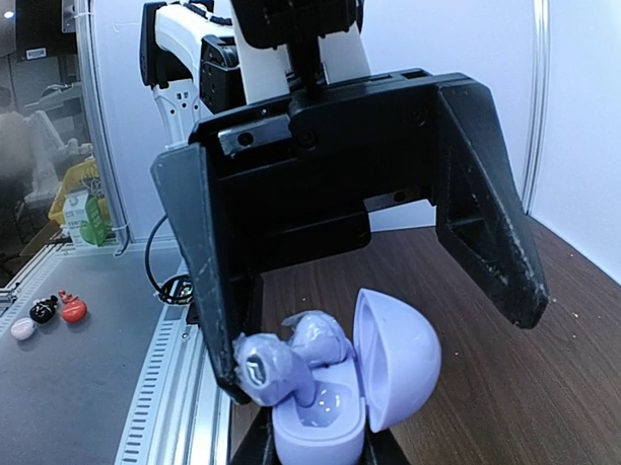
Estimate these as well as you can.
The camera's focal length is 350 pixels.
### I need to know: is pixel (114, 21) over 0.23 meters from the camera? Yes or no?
Yes.

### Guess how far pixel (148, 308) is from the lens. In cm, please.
52.1 centimeters.

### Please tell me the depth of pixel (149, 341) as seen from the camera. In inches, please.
17.7 inches.

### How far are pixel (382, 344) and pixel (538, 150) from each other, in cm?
88.8 centimeters.

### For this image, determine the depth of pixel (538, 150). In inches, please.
28.4 inches.

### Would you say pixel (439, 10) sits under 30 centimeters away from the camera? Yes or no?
No.

